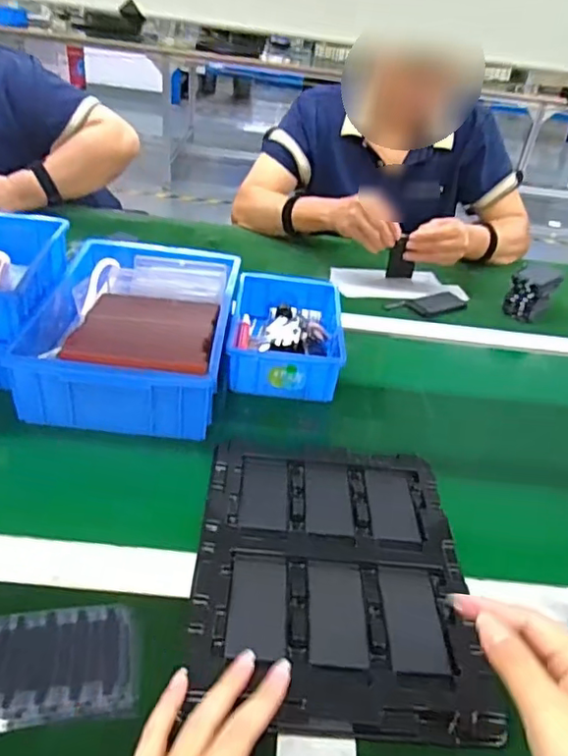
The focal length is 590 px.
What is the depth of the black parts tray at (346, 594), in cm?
48.9
